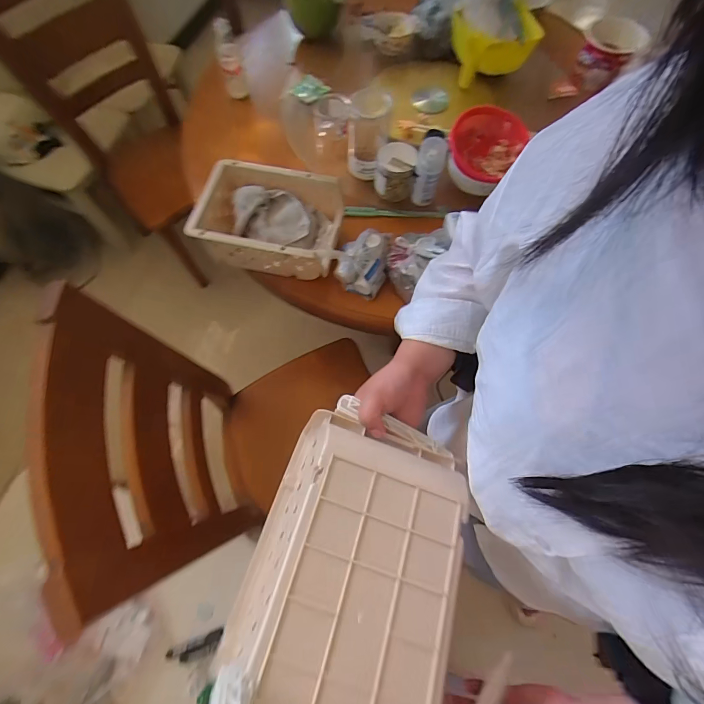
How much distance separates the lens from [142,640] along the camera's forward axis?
0.855 metres

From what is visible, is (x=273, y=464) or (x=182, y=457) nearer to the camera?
(x=182, y=457)

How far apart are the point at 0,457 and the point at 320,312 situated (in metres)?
1.508

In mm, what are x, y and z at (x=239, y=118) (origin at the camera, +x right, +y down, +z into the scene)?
(-307, -640, 1016)

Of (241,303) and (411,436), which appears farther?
(241,303)

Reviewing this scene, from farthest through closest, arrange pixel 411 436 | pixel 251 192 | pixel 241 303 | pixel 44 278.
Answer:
pixel 241 303 → pixel 44 278 → pixel 251 192 → pixel 411 436

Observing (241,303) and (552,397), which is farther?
(241,303)

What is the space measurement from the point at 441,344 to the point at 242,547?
0.849 m

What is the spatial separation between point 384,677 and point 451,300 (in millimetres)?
365

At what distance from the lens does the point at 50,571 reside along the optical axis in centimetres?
42.5

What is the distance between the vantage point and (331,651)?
30.1 cm

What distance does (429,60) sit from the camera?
3.281 ft

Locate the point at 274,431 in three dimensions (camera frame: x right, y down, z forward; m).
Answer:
(-0.205, 0.208, 0.997)

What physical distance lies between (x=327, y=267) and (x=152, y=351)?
38.2 cm

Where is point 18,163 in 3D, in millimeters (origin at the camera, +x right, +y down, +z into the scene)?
(-1182, -669, 1306)

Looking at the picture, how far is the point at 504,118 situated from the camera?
2.837 ft

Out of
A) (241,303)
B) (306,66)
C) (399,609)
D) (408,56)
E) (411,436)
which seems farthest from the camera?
(241,303)

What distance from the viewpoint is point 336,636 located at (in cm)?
30.7

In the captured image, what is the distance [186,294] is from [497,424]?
2192 mm

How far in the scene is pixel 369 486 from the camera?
359 mm

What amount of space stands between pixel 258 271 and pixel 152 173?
81.3 cm

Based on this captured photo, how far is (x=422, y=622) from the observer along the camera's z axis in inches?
12.68

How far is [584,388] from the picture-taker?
9.85 inches
